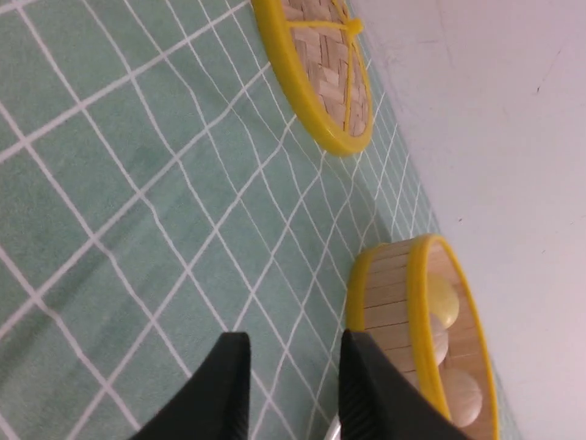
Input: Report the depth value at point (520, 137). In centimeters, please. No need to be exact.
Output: Depth: 80 cm.
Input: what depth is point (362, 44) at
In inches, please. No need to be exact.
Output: I'd say 29 in.
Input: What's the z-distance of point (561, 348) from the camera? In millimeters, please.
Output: Close to 980 mm.
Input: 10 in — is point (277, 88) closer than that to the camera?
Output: No.
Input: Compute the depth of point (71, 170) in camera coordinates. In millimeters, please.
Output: I'd estimate 221 mm.
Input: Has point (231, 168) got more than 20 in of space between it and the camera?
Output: No.
